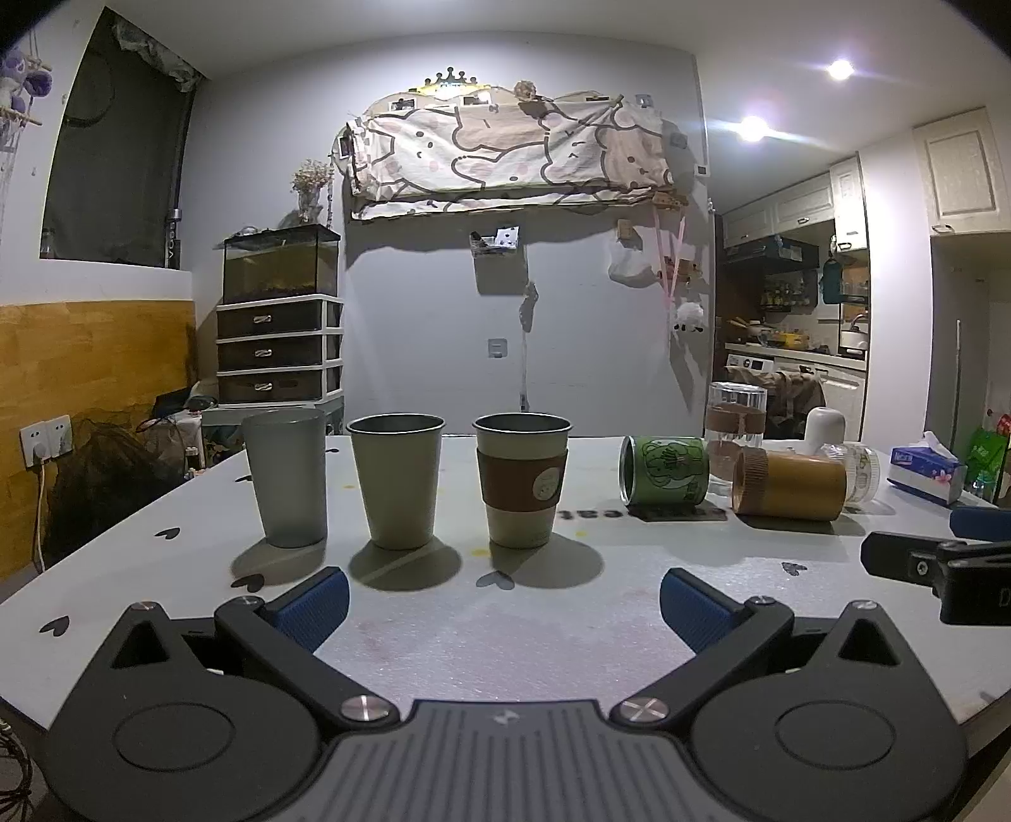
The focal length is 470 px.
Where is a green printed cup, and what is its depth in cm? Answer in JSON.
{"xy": [661, 469], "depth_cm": 44.4}
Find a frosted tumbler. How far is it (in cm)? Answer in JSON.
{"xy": [285, 443], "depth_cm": 35.0}
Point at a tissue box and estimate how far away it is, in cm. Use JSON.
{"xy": [910, 478], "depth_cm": 47.8}
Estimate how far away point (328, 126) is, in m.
1.106
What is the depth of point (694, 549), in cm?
38.0
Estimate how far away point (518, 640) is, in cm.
26.8
